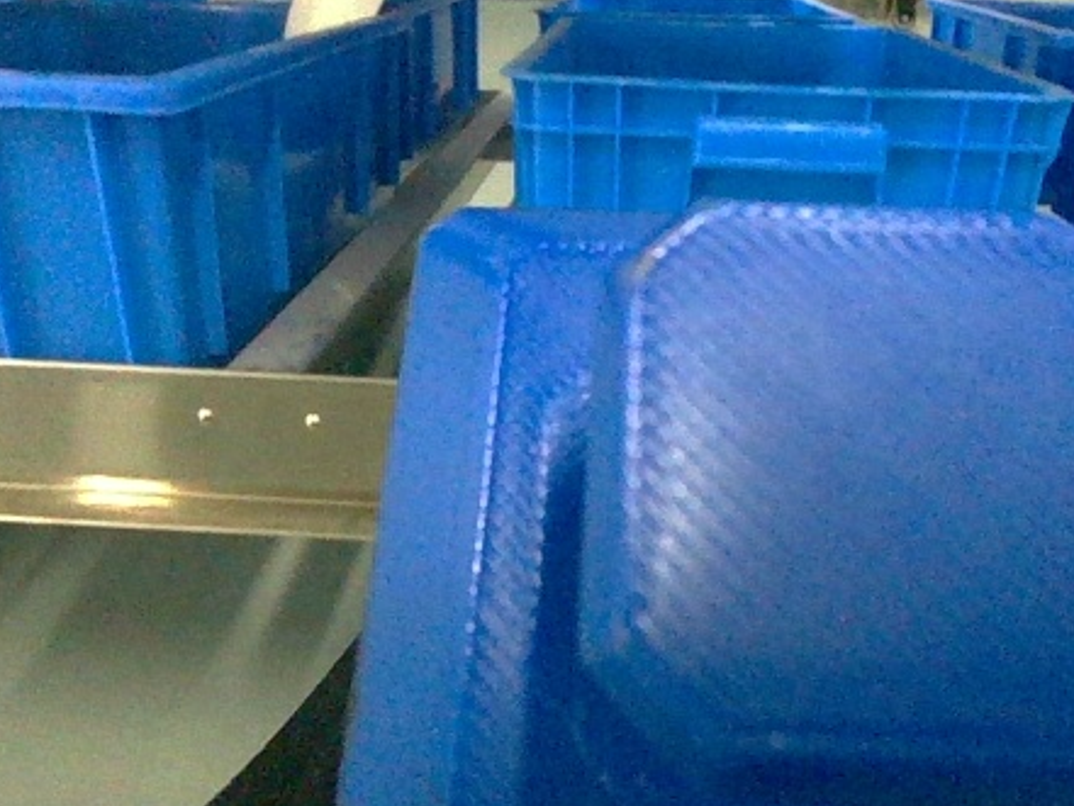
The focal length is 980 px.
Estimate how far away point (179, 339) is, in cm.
51.6
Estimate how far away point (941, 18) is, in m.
1.25
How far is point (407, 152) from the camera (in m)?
0.96
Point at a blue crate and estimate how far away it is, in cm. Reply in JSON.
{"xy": [644, 113], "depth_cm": 53.7}
